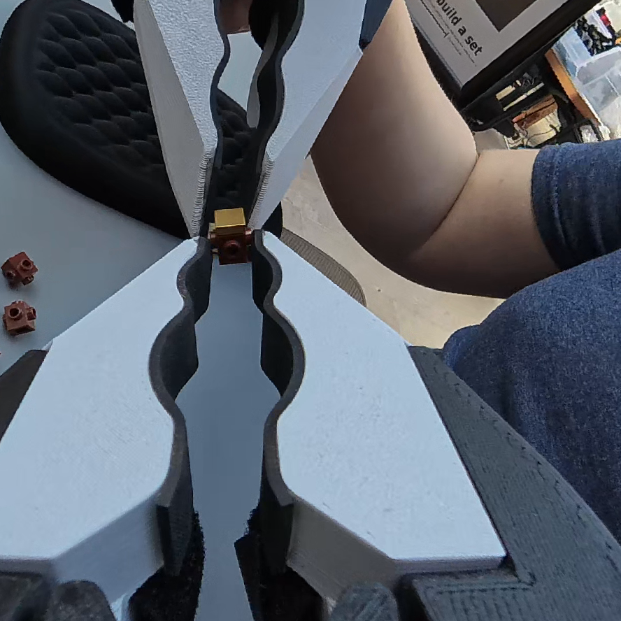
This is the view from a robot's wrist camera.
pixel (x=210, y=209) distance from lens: 0.154 metres
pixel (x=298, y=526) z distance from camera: 0.071 metres
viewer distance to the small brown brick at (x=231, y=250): 0.150 metres
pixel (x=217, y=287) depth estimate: 0.308 metres
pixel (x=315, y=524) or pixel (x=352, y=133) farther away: pixel (x=352, y=133)
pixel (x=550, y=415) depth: 0.251 metres
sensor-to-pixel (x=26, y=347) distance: 0.205 metres
